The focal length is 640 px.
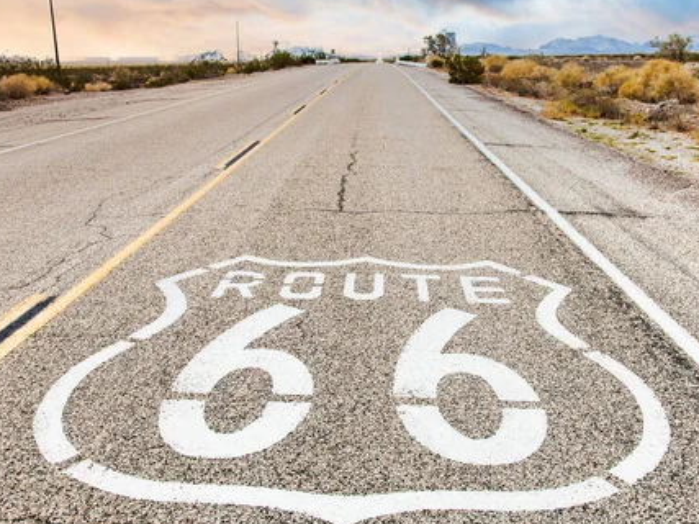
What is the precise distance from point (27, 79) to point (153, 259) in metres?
24.8

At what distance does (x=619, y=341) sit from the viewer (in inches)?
140

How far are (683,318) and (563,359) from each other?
1070 mm

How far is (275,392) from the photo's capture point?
298 centimetres

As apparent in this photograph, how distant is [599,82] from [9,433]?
96.9 ft

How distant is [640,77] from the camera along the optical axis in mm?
24967

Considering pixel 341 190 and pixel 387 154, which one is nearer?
pixel 341 190

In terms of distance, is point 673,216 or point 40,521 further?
point 673,216

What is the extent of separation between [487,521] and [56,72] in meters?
40.3

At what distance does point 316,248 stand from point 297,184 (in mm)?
2688

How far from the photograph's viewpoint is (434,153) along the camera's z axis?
10102mm

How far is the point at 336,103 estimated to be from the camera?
19.9 m

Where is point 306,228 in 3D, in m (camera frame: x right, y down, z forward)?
(-0.38, -0.30, 5.78)

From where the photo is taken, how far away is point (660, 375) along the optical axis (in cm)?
318

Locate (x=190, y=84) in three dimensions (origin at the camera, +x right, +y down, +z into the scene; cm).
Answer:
(-937, -1049, 3760)

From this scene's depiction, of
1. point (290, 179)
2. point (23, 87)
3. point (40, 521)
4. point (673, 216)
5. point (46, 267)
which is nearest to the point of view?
point (40, 521)

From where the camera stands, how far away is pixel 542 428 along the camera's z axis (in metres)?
2.72

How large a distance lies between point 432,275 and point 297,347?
1.49m

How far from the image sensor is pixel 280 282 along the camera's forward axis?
4.40 metres

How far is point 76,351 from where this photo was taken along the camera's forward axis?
3398mm

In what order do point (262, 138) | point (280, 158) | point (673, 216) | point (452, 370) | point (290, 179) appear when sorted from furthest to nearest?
point (262, 138) > point (280, 158) > point (290, 179) > point (673, 216) > point (452, 370)

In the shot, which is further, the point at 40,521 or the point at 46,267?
the point at 46,267

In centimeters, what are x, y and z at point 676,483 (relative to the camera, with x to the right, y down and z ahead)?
(120, 81, 238)
